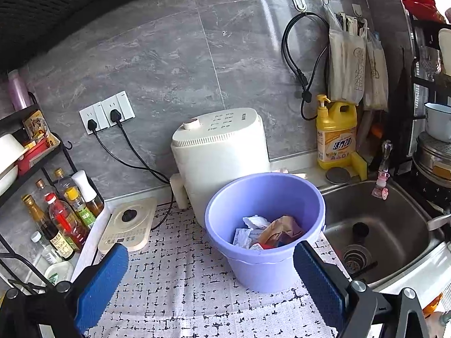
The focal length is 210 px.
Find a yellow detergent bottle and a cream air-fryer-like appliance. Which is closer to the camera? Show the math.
Yellow detergent bottle: at (335, 124), depth ~ 51.6 cm
Cream air-fryer-like appliance: at (220, 147), depth ~ 38.5 cm
Comparison: 38.5 < 51.6
Closer to the camera: cream air-fryer-like appliance
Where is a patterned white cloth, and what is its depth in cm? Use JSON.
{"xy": [178, 325], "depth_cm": 33.1}
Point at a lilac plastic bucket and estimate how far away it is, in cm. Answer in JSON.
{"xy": [271, 196], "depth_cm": 40.8}
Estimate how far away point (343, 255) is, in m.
0.518
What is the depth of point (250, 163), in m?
0.406
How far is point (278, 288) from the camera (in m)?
0.330
